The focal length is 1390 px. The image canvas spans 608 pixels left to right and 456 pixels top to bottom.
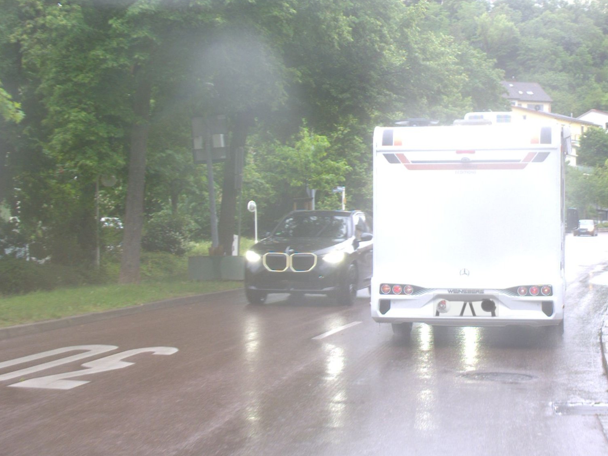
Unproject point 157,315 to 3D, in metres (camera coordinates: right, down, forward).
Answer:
(-2.23, 1.33, 21.22)

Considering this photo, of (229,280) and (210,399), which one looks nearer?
(210,399)

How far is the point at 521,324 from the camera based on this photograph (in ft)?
51.1

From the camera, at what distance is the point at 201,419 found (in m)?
10.7

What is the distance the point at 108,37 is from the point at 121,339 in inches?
360

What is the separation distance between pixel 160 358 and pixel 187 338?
2513 millimetres

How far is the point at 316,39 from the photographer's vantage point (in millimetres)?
26722

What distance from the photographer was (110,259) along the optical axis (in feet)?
121

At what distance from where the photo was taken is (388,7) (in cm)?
3253

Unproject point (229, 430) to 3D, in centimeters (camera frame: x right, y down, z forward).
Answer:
(-55, 147, 1014)

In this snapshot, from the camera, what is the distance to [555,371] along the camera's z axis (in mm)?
15439

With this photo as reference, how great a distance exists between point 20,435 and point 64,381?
3.22m

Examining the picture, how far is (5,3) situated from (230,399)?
47.5 feet

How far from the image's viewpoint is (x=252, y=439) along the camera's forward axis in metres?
9.73

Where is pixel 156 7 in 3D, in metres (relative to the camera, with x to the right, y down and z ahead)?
(-2.47, -3.66, 23.19)

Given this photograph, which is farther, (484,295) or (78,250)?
(78,250)

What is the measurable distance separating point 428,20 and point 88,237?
9904mm

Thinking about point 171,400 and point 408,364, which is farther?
point 408,364

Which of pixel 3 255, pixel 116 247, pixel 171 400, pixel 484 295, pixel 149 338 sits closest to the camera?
pixel 171 400

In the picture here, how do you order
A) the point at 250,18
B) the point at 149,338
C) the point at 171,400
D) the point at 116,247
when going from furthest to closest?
the point at 116,247
the point at 250,18
the point at 149,338
the point at 171,400

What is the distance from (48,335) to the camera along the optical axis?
58.6 feet

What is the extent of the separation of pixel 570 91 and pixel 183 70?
397 inches

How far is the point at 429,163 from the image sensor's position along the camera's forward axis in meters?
15.9
